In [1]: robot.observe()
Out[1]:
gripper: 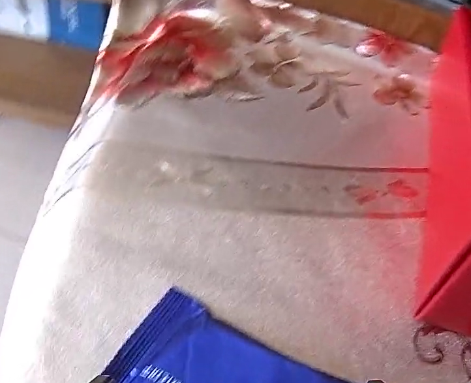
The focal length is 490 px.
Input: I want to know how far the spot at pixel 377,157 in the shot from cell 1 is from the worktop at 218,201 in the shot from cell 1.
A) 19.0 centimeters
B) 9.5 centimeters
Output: B
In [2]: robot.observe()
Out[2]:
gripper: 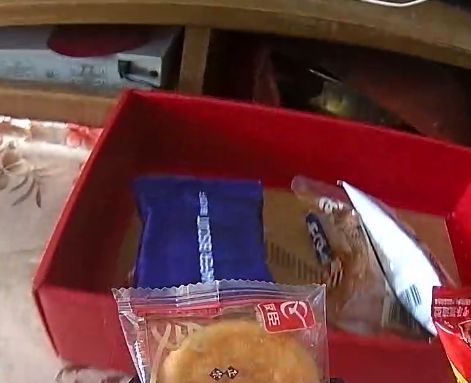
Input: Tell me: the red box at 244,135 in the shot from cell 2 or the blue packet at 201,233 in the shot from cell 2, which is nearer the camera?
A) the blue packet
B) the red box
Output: A
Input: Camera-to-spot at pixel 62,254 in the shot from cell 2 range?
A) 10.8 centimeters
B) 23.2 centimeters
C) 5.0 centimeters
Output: B
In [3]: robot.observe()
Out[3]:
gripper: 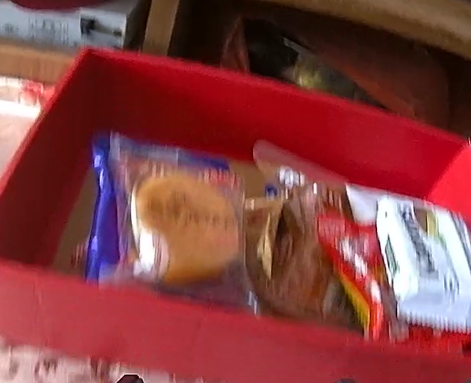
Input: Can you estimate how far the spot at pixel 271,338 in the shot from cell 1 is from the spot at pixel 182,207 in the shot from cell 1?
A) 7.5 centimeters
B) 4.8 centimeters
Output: A
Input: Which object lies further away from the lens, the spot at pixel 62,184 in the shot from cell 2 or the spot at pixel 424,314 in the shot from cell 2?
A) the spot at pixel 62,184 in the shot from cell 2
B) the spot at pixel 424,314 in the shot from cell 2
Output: A
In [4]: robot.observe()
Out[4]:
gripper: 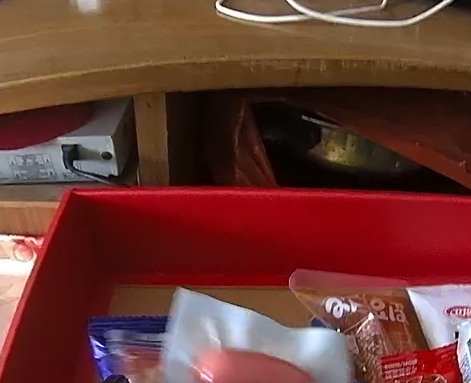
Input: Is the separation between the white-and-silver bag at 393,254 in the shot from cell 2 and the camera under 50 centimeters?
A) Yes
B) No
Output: A
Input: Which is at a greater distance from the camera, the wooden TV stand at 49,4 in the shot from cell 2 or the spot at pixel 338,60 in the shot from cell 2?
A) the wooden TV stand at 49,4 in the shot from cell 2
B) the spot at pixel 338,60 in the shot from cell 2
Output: B
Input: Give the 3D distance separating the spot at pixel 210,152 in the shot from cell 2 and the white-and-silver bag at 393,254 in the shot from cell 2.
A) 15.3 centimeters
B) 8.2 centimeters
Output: A
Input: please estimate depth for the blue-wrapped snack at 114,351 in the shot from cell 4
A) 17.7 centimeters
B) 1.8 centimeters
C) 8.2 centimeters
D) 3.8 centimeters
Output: A
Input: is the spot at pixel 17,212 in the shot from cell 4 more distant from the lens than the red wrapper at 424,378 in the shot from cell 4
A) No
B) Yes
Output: B
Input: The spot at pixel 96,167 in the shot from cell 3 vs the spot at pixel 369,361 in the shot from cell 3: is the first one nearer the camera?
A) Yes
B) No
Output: B
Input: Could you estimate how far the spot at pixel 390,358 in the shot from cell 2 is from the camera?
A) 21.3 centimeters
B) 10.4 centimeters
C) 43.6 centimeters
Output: A
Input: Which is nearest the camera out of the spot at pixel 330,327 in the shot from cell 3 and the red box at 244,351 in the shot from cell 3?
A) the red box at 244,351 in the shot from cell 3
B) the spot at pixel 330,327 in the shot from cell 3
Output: A
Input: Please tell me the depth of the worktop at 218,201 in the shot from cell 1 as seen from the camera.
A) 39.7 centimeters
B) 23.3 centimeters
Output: B
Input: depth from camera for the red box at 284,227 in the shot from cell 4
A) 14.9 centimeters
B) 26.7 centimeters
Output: B
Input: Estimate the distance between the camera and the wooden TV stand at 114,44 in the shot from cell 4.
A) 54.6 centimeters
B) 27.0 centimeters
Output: B
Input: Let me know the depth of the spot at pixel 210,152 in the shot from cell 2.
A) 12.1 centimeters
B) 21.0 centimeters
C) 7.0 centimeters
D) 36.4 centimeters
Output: D
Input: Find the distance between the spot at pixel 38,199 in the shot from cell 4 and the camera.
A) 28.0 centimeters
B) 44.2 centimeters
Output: A
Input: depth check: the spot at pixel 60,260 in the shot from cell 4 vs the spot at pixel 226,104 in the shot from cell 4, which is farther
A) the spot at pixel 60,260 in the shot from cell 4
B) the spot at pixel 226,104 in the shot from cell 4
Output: B
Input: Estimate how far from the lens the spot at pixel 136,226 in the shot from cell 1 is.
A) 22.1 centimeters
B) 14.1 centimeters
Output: A
